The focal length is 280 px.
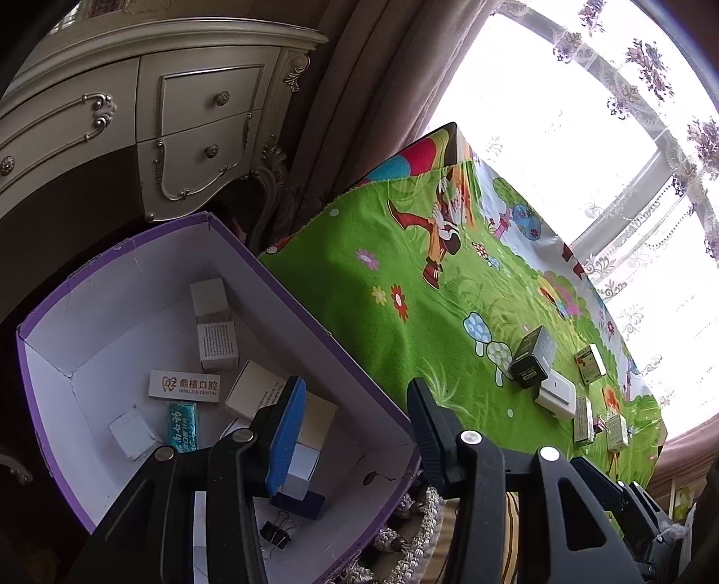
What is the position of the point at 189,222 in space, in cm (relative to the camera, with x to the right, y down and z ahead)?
(-16.2, -8.6, 22.7)

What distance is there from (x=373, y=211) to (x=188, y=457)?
0.258 m

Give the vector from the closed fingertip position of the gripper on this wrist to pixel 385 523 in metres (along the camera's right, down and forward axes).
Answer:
(0.022, 0.118, 0.024)

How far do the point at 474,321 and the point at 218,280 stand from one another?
302mm

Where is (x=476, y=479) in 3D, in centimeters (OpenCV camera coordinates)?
(3.2, 4.4, 5.7)

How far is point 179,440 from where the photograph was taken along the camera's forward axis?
0.194 meters

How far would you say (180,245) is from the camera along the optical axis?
23.6 cm

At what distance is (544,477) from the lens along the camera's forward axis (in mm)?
51

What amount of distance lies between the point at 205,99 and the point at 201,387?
1.414ft

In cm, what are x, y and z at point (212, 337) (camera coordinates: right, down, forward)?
(-14.1, 2.6, 25.0)

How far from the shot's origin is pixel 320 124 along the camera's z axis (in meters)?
0.508

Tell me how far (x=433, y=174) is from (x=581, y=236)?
567 millimetres

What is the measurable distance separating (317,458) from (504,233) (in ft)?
1.815

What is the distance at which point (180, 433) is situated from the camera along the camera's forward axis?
0.198 metres

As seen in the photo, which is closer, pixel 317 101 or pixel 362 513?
pixel 362 513

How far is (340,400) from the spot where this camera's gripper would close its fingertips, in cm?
12.8

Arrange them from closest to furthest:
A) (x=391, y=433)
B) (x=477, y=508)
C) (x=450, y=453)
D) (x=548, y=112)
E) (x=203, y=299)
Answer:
(x=477, y=508)
(x=450, y=453)
(x=391, y=433)
(x=203, y=299)
(x=548, y=112)

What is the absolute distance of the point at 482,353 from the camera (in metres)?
0.282

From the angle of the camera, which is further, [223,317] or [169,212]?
[169,212]

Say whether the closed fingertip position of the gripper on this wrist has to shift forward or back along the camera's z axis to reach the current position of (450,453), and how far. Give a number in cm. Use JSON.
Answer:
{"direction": "back", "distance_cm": 5.9}

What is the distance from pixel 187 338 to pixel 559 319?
622 mm

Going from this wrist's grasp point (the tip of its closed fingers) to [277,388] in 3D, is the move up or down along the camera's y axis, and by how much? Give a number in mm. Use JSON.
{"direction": "down", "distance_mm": 36}

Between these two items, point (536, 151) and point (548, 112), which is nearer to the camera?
point (548, 112)

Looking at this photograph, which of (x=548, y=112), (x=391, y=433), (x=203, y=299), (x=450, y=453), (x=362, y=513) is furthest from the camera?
(x=548, y=112)

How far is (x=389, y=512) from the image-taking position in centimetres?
15.8

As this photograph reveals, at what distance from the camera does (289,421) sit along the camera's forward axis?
0.085m

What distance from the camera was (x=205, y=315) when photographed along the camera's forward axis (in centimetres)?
26.3
